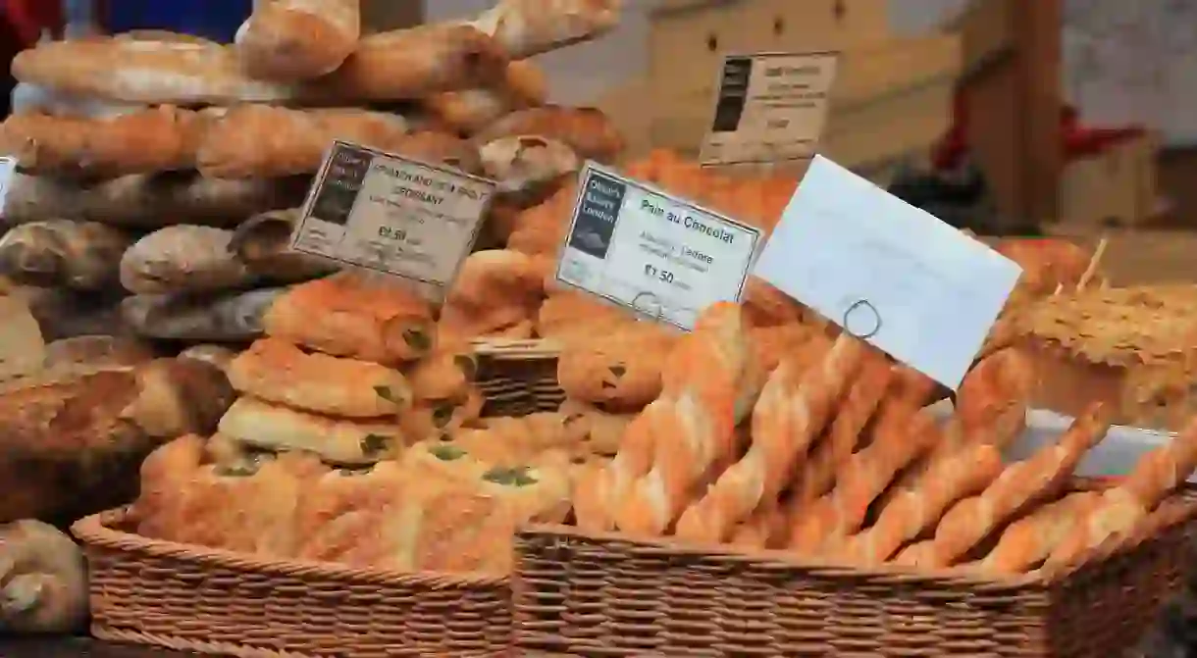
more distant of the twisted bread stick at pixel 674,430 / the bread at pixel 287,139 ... the bread
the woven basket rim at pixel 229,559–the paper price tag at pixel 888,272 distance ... 1.7 feet
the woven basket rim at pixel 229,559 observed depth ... 5.2 feet
